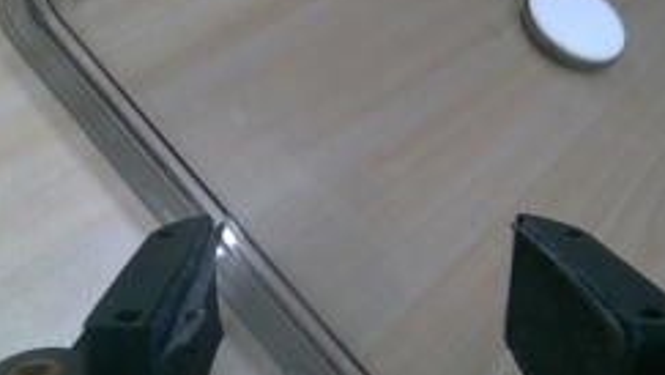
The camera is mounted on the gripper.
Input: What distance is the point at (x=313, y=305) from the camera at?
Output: 137 mm
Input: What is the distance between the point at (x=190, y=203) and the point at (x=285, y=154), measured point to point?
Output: 29 mm
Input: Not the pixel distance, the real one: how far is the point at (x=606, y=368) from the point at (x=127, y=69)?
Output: 127 mm
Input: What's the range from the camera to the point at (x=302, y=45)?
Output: 172 mm
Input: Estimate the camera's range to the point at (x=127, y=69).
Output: 150 mm
